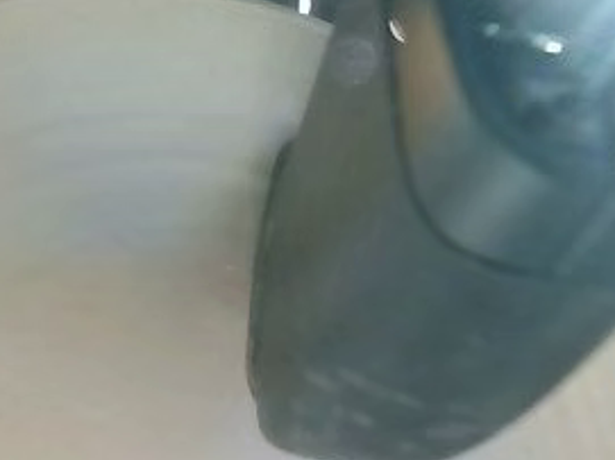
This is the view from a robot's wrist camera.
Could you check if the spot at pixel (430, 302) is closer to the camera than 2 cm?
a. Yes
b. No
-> b
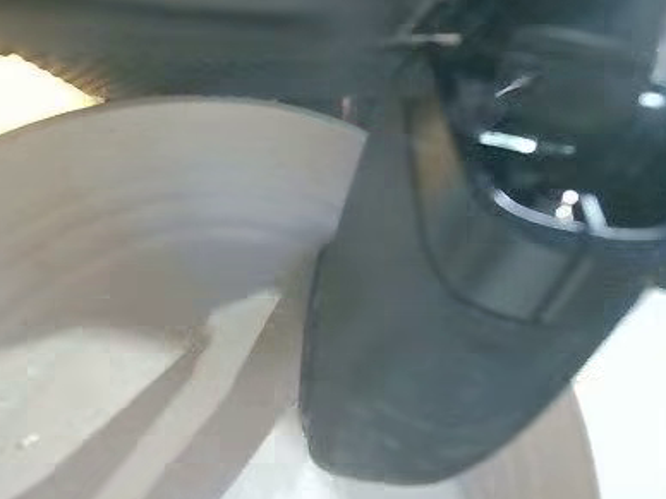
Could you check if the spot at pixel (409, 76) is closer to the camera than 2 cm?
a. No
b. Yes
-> a
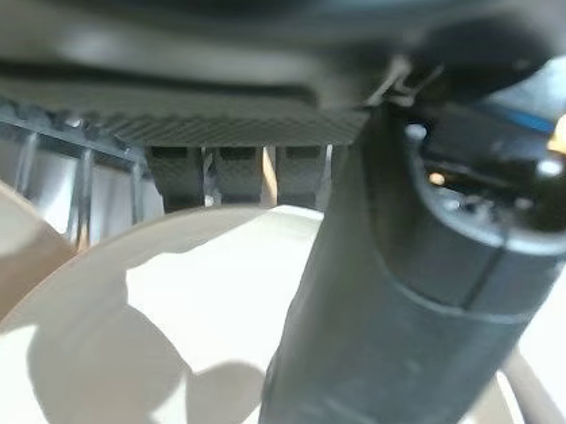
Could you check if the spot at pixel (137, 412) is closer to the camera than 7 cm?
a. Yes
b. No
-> b
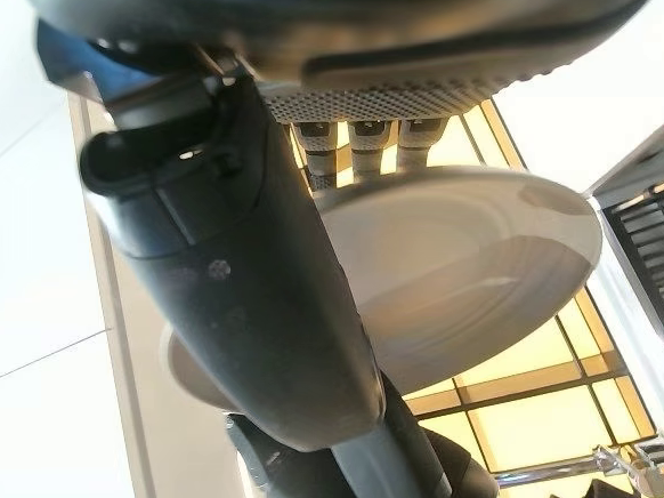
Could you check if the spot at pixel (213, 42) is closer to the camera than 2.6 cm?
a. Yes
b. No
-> b
